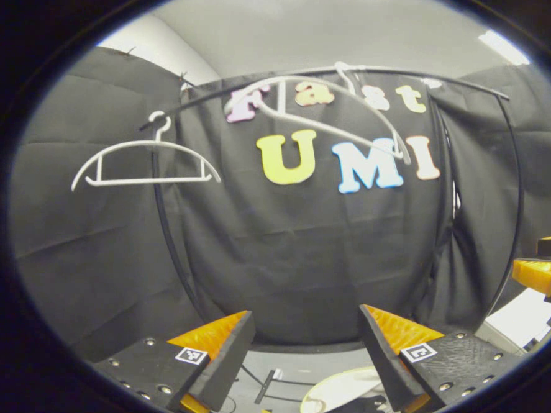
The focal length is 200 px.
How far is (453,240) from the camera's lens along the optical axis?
2.523 ft

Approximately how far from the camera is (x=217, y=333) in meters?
0.111

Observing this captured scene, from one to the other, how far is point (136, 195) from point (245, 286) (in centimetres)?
73.7

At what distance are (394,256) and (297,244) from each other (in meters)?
0.513

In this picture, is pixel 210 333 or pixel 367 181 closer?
pixel 210 333

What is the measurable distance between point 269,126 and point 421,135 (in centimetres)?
92.3

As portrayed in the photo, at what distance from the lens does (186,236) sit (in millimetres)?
1002

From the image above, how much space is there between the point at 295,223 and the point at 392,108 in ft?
3.333

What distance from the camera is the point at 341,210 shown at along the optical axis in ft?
3.020

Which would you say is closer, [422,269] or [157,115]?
[157,115]

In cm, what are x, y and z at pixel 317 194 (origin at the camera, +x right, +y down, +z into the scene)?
(20.1, -6.9, 94.4)

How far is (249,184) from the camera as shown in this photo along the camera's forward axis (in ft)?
3.276

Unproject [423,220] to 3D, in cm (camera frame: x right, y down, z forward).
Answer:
(79.7, 8.1, 85.3)

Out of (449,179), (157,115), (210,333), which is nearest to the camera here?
(210,333)

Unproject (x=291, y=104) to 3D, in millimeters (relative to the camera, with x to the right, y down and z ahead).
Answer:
(74, -682, 1018)

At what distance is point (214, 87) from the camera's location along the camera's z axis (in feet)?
3.533

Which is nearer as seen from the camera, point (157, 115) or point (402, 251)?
point (157, 115)

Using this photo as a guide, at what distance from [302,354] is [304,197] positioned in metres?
1.005

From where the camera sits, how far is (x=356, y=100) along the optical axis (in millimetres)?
977

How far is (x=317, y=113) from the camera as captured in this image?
39.18 inches

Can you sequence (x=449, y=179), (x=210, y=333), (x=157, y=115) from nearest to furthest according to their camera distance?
(x=210, y=333) < (x=157, y=115) < (x=449, y=179)

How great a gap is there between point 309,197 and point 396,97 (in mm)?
1003

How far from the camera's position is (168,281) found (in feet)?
2.672
